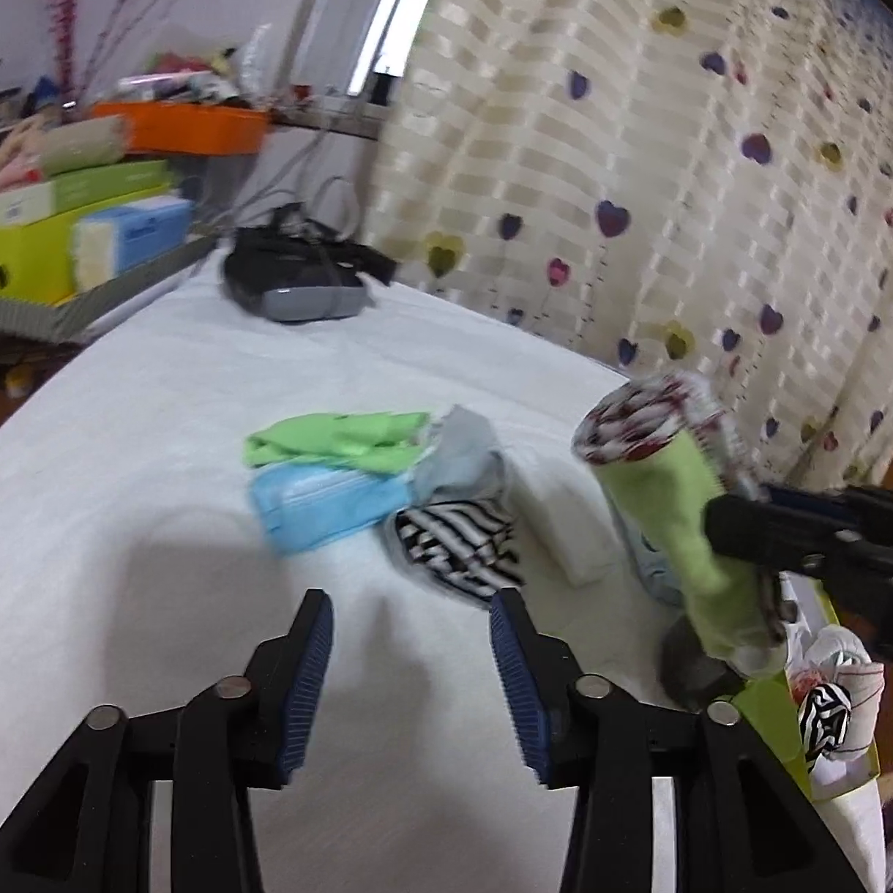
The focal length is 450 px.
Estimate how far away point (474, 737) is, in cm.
17.2
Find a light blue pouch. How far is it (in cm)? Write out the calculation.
Location: (309, 506)
Edge pixels: (259, 518), (375, 475)
Size in pixels = sqrt((375 - 259)^2 + (518 - 475)^2) = 124 px
True size: about 6.2 cm
Distance = focal length * true size / size in pixels = 450 * 6.2 / 124 = 22.5 cm
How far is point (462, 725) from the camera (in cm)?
17.5
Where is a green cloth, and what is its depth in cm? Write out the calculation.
Location: (379, 443)
Edge pixels: (336, 414), (336, 466)
Size in pixels = 466 - 414 = 52 px
True size: about 2.7 cm
Distance = focal length * true size / size in pixels = 450 * 2.7 / 52 = 23.4 cm
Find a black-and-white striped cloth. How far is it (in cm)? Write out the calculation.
Location: (460, 542)
Edge pixels: (403, 563), (514, 545)
Size in pixels = sqrt((514 - 403)^2 + (563 - 545)^2) = 112 px
True size: about 5.7 cm
Distance = focal length * true size / size in pixels = 450 * 5.7 / 112 = 22.9 cm
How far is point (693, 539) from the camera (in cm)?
11.6
